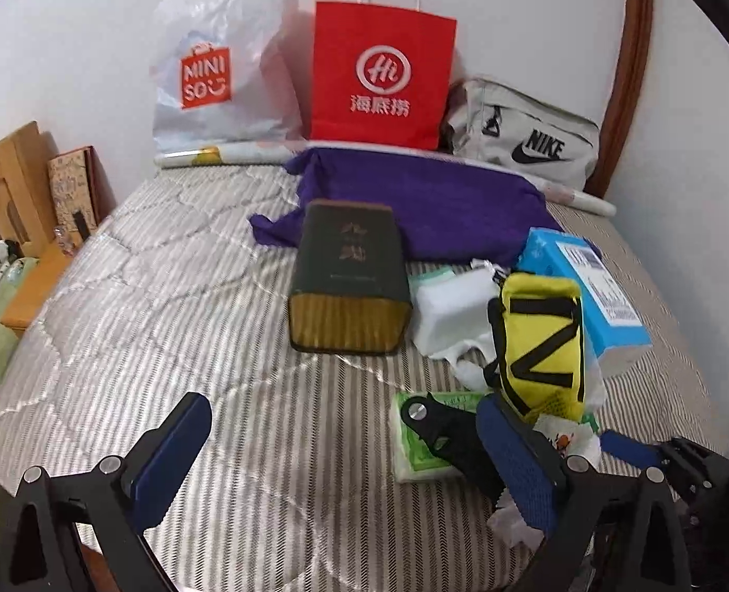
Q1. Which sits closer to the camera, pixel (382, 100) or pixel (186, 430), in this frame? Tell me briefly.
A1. It looks like pixel (186, 430) is nearer.

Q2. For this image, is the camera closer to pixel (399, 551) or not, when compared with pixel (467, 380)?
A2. yes

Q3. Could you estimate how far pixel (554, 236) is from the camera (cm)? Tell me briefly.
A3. Close to 29.8 cm.

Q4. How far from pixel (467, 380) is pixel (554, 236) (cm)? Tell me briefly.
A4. That's roughly 19.9 cm.

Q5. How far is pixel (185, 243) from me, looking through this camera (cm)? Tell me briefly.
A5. It's about 30.9 cm away.

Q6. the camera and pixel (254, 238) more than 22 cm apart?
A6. yes

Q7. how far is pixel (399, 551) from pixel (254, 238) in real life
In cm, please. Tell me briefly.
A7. Straight line: 30.5 cm.

